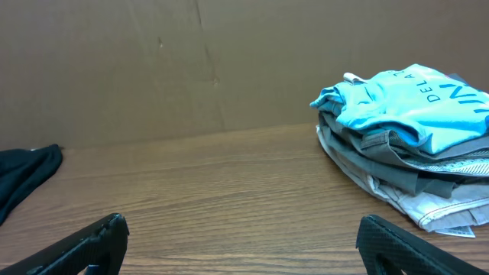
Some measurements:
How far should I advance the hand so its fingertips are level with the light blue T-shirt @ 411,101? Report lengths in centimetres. 28 cm.
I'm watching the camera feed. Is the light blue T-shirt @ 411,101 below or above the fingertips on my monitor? Above.
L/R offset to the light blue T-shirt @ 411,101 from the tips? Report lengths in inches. 10 in to the right.
